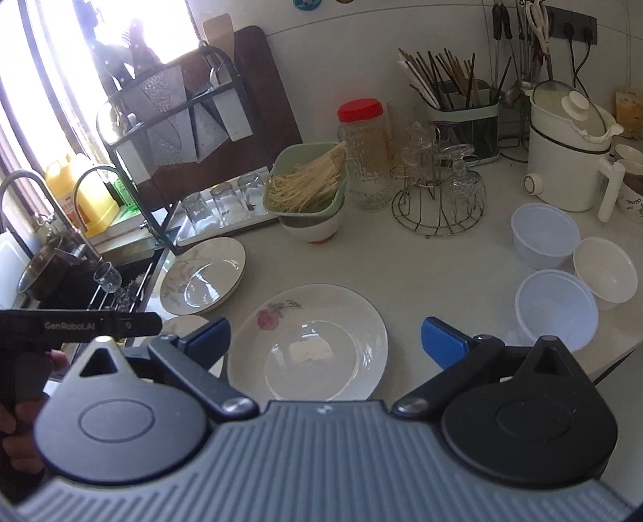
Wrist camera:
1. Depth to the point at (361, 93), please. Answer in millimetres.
568 mm.
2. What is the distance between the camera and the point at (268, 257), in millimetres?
525 mm.
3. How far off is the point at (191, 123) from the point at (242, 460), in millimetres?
536 mm.
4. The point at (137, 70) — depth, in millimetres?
355 mm.
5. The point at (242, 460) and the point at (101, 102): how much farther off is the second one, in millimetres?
553 mm.
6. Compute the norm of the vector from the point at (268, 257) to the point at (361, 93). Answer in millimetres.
391 mm.
